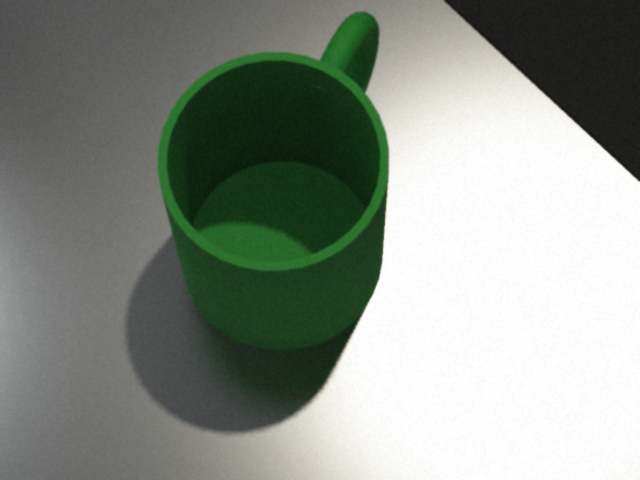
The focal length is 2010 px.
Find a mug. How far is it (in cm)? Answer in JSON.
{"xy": [280, 190], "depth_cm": 73.7}
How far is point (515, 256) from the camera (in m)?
0.733
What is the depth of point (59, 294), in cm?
73.0
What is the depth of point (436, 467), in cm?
71.0
